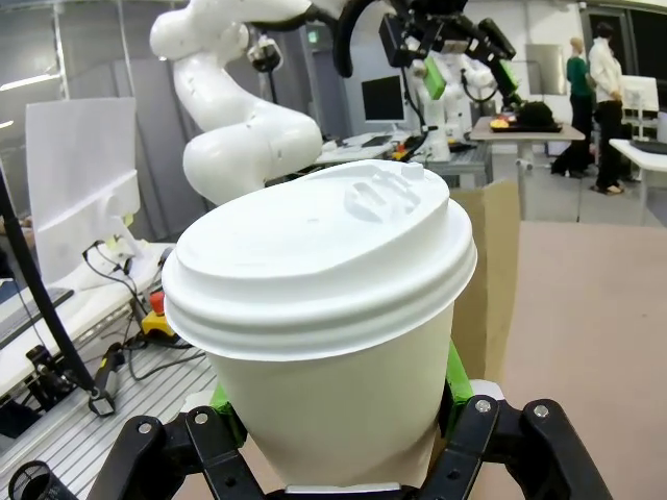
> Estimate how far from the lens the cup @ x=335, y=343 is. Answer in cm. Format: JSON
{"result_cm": 7.2}
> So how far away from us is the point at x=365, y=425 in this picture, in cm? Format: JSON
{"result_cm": 9.0}
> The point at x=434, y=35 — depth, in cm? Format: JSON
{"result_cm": 32.7}
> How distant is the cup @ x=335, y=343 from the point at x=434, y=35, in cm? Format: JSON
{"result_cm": 36.4}
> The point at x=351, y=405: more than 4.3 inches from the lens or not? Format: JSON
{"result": false}
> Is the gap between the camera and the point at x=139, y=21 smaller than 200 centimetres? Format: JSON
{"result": false}
